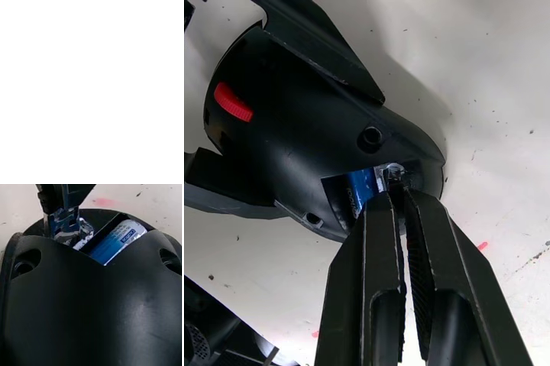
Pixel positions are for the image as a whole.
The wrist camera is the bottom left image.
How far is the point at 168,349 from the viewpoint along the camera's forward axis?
0.264 ft

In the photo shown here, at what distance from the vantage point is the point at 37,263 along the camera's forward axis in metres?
0.094

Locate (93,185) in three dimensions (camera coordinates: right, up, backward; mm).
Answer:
(1, 25, -96)

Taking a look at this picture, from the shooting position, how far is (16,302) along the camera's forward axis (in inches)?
3.29

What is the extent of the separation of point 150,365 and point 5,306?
0.040 meters

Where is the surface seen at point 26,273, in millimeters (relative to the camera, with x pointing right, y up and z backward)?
(-18, 0, -88)

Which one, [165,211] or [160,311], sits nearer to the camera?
[160,311]

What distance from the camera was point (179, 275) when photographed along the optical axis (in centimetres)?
9.6

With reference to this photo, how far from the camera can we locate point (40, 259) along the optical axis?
0.093 meters

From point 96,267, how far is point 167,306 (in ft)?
0.070

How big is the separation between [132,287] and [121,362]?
0.81 inches

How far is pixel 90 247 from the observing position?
0.100 metres

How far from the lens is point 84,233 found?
105 mm

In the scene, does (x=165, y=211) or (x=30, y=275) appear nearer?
(x=30, y=275)

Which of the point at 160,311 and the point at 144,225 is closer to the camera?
the point at 160,311

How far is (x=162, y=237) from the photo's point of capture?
107mm

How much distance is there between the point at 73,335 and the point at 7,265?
0.105 ft
